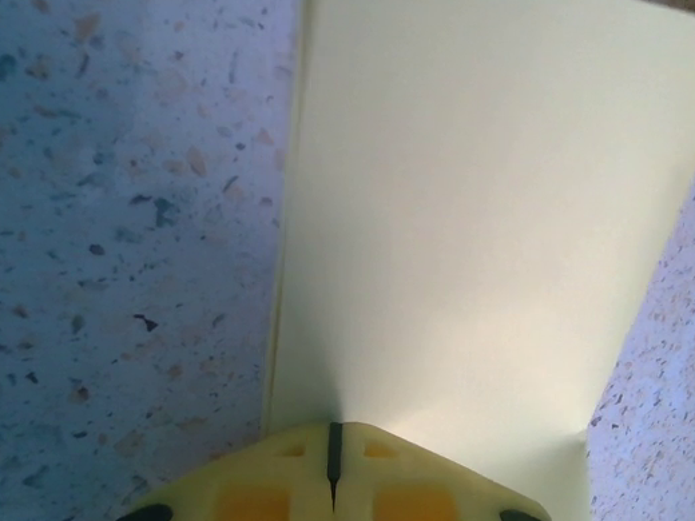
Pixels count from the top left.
- Is the spot at pixel (165, 147) less than 140 mm away from where the picture was taken?
= Yes.
- Is the spot at pixel (310, 209) less than 33 mm away from where the picture was taken?
= No.
- Is the spot at pixel (527, 7) less than 65 mm away from where the picture was taken?
= No.
- Is the spot at pixel (325, 167) less than 100 mm away from where the picture was taken?
= Yes.
